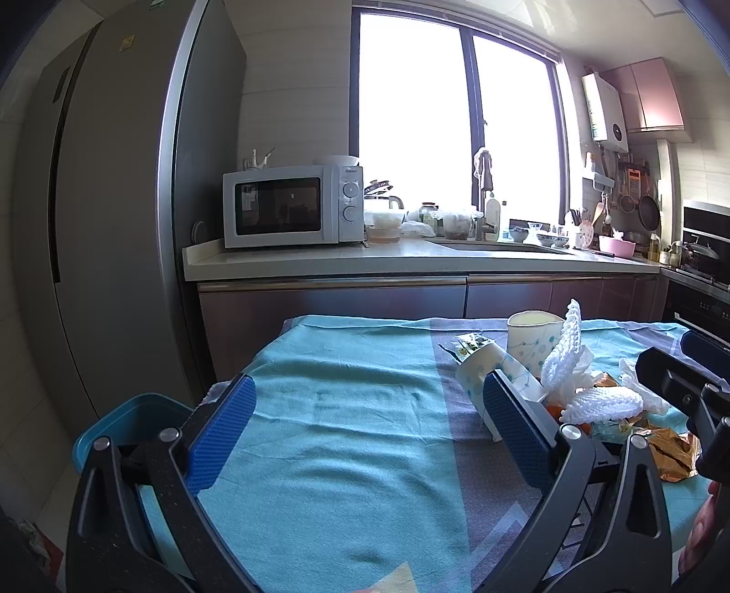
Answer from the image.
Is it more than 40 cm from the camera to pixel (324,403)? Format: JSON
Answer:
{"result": false}
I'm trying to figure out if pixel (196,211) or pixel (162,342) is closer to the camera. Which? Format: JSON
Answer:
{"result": "pixel (162,342)"}
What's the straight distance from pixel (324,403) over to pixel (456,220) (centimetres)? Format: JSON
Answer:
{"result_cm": 110.9}
